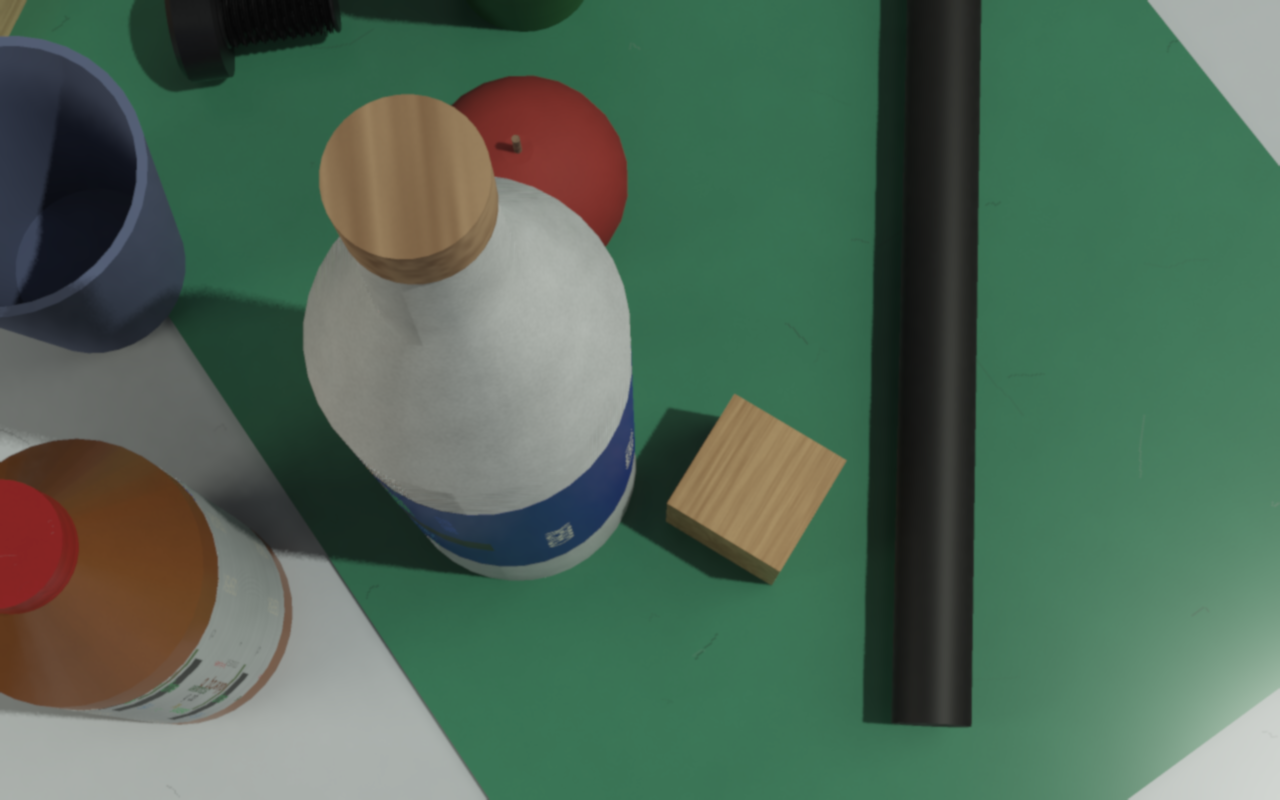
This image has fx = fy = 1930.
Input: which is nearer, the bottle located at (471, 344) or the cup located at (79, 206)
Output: The bottle
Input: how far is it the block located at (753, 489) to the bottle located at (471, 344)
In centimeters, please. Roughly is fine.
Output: Approximately 21 cm
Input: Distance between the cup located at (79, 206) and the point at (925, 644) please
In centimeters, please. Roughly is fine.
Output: Approximately 31 cm
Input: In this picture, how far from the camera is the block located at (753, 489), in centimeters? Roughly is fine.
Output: Approximately 59 cm
